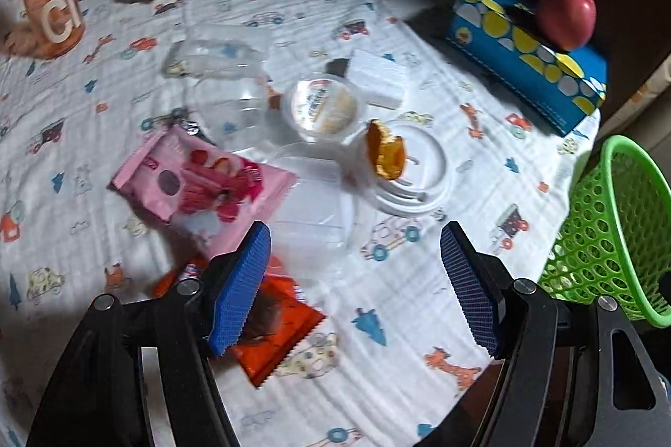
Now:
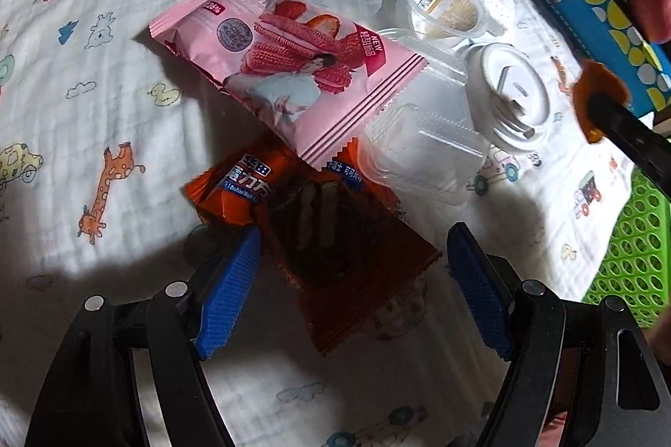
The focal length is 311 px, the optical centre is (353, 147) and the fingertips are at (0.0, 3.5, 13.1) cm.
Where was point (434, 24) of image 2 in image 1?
[317, 131]
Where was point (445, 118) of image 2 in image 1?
[312, 221]
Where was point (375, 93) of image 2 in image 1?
[258, 215]
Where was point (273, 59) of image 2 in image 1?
[195, 198]
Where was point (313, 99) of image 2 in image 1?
[217, 229]
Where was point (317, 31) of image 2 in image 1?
[218, 172]
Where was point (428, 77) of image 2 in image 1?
[300, 189]
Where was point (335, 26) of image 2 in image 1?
[228, 167]
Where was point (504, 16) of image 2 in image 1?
[403, 86]
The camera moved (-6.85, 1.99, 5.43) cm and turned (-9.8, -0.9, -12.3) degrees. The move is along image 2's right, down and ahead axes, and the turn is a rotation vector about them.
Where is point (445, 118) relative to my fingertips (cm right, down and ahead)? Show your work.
Match in image 1: (312, 221)
Lens distortion: small
Without the rotation = (312, 221) rotated by (9.8, 0.9, 12.3) degrees = (309, 157)
Parallax in x = 309 - 445 = -136 px
Pixels from centre = 309 - 353 = -44 px
Depth = (focal length · move right - pixels from centre · move ahead) / parallax = (311 · (-6.85) - (-44) · 5.43) / (-136) = (-2130.35 - (-238.92)) / (-136) = -1891.43 / (-136) = 13.9 cm
Right of the camera ≈ 4.3 cm
Down from the camera ≈ -1.3 cm
From the fingertips = (right, down, depth) - fingertips = (4.3, -1.3, 13.9) - (0.0, 3.5, 13.1) = (4.3, -4.8, 0.8) cm
Would closing now pinch that exact spot? no
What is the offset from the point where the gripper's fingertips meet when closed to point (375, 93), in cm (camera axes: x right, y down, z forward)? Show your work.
Match in image 1: (258, 215)
Lens distortion: small
Without the rotation = (258, 215) rotated by (9.8, 0.9, 12.3) degrees = (258, 140)
Parallax in x = 258 - 375 = -117 px
Pixels from centre = 258 - 353 = -95 px
Depth = (focal length · move right - pixels from centre · move ahead) / parallax = (311 · (-6.85) - (-95) · 5.43) / (-117) = (-2130.35 - (-515.85)) / (-117) = -1614.5 / (-117) = 13.8 cm
Right of the camera = (x - centre x) · depth / focal length = (375 - 353) · 13.8 / 311 = 1.0 cm
Down from the camera = (y - centre y) · depth / focal length = (93 - 147) · 13.8 / 311 = -2.4 cm
From the fingertips = (right, down, depth) - fingertips = (1.0, -2.4, 13.8) - (0.0, 3.5, 13.1) = (1.0, -5.9, 0.7) cm
Would closing now pinch that exact spot? no
